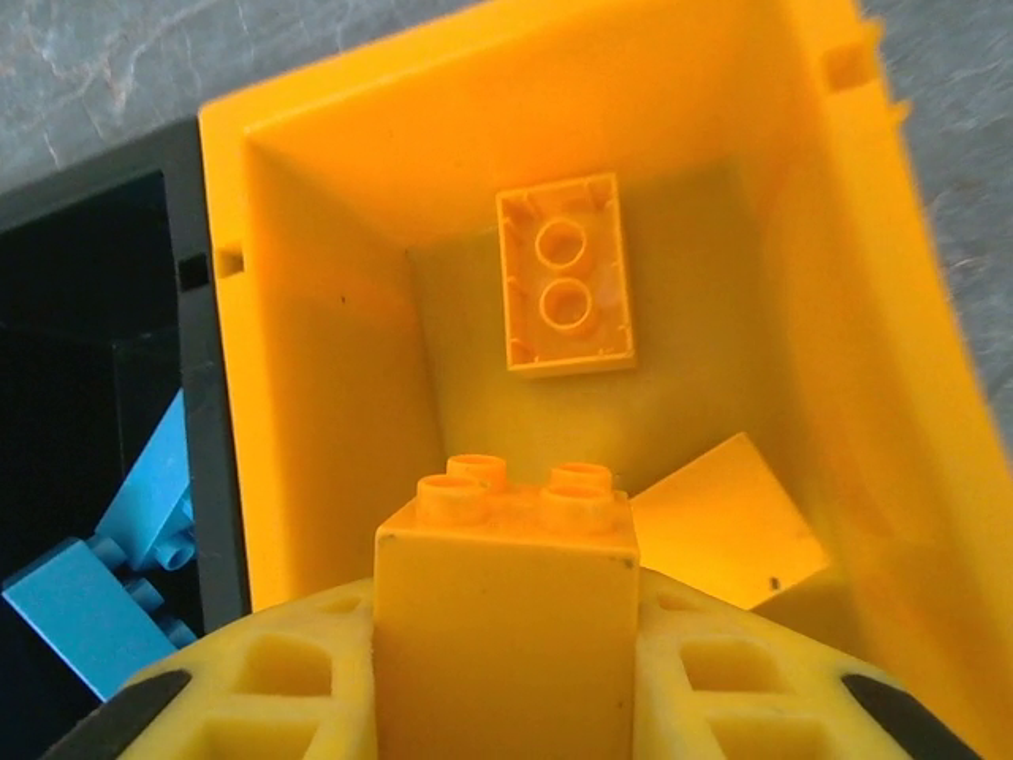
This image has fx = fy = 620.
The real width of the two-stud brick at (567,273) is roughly 31 mm.
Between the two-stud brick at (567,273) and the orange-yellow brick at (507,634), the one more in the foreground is the orange-yellow brick.
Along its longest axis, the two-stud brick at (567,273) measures 48 mm.
